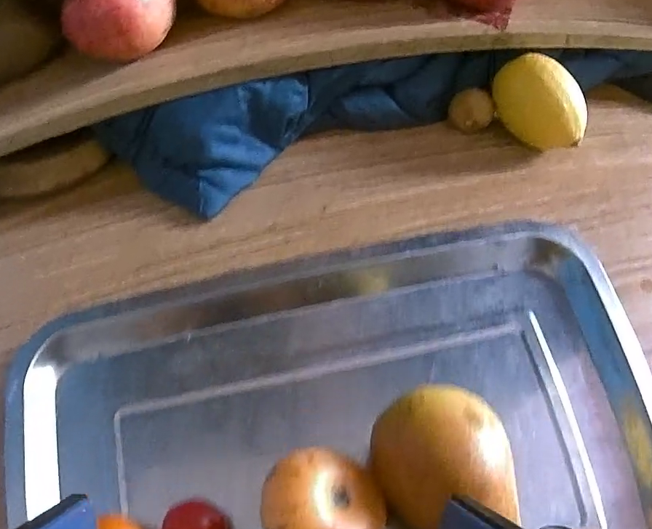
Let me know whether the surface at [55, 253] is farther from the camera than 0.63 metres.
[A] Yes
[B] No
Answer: [B]
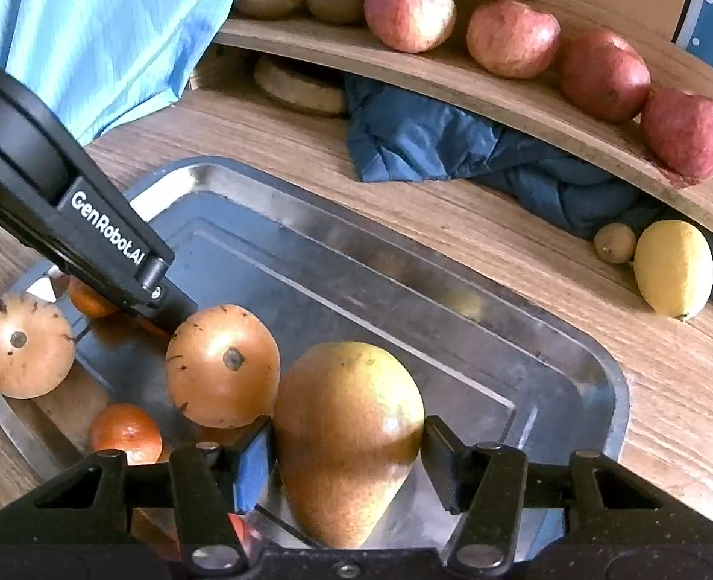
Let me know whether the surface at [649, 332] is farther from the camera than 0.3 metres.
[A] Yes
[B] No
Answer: [B]
